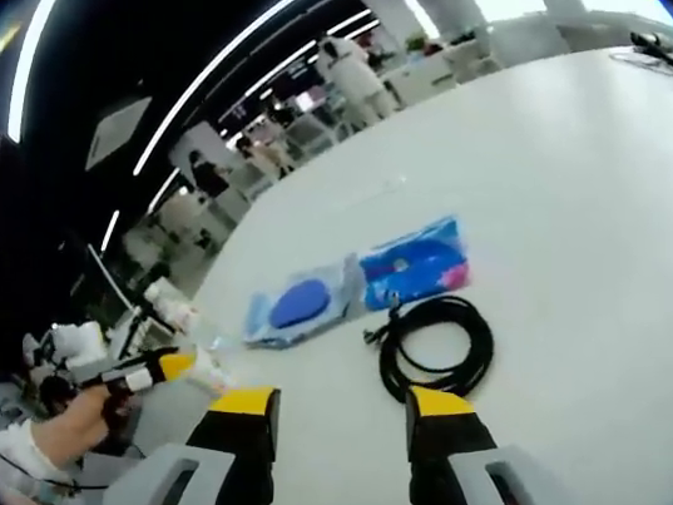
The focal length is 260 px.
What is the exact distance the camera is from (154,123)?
11.582ft

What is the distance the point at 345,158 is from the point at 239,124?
314.7 centimetres

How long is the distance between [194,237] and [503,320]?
16.352 feet

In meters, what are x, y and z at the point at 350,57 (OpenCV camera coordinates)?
(0.130, -1.909, 2.070)

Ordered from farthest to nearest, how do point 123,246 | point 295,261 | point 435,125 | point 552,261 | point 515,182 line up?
point 123,246 > point 435,125 > point 295,261 > point 515,182 > point 552,261

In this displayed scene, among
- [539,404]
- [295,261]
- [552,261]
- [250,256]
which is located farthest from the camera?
[250,256]

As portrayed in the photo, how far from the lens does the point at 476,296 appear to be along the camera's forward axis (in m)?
0.235

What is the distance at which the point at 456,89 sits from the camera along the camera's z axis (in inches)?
29.88

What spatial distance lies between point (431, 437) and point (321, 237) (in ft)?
1.549

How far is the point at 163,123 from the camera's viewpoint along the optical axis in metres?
3.565

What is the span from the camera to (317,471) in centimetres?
18.9

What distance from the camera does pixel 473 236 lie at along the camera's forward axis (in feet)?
0.957

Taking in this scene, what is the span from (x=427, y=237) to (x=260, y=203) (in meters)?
0.949

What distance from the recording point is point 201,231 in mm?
4256

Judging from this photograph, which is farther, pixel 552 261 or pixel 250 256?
pixel 250 256

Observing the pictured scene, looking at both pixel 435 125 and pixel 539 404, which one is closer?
pixel 539 404

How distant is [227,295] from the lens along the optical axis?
62.2 cm

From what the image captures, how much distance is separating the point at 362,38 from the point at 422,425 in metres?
5.964

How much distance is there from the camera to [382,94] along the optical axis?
7.935 feet

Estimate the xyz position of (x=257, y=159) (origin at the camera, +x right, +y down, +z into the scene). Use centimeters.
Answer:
(-87.1, -103.4, 273.0)

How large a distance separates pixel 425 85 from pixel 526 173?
2984 mm

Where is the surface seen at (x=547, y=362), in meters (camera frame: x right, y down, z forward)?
(0.166, 0.084, 0.147)

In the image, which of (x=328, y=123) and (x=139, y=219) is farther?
(x=139, y=219)
